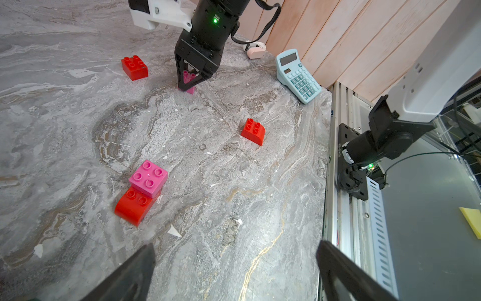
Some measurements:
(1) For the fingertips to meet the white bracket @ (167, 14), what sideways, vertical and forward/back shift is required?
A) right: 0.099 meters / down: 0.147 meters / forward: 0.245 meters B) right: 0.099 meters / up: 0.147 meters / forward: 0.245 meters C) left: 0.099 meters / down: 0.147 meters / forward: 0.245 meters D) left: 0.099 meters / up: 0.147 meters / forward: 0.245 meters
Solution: D
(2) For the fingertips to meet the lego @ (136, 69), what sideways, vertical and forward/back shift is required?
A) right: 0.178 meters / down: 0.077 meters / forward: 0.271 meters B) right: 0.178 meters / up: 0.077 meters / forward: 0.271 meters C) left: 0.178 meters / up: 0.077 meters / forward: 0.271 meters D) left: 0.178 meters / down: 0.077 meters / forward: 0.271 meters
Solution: C
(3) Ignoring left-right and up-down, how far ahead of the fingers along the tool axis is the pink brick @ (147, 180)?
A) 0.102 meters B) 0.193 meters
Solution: A
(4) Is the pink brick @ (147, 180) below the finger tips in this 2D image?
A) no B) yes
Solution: A
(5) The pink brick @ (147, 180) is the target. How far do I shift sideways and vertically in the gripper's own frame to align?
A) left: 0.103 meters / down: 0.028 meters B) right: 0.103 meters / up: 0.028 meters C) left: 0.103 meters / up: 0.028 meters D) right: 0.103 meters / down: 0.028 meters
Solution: A
